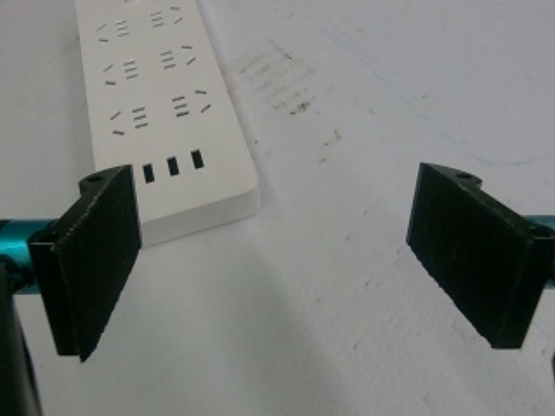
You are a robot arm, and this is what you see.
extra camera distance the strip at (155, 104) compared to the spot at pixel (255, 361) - 35 mm
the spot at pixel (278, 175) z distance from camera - 235 mm
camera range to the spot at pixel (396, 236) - 217 mm
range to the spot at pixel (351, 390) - 182 mm
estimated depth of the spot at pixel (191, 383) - 182 mm
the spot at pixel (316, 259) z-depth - 211 mm
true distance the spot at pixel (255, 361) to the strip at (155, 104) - 156 mm
